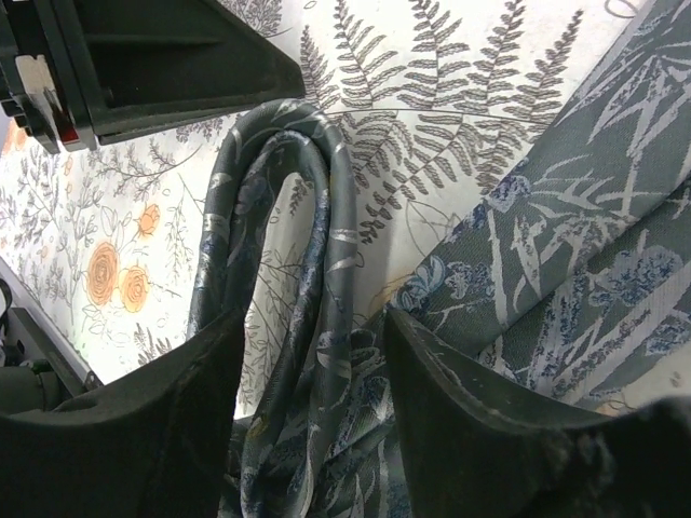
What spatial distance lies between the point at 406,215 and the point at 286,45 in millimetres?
105

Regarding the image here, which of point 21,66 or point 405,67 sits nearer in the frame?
point 21,66

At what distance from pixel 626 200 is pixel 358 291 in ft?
0.28

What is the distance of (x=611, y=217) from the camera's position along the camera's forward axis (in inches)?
4.58

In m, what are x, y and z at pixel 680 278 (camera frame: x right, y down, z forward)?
(0.079, 0.005, 0.115)

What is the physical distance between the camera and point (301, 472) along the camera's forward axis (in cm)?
14.7

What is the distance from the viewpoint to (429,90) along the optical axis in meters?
0.16

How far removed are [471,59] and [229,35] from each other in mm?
84

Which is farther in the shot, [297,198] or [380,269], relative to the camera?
[297,198]

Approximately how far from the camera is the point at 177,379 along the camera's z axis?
8.6cm

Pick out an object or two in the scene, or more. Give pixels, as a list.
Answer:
- grey-blue tie [339, 248]

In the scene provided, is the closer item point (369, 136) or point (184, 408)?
point (184, 408)

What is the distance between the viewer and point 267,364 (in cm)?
18.8

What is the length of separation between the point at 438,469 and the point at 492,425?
0.03 m

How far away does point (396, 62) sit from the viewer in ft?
0.56

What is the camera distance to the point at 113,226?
0.28 metres

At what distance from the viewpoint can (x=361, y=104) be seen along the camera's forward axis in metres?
0.18

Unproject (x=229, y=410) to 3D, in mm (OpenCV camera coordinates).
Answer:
(-32, 41, 124)
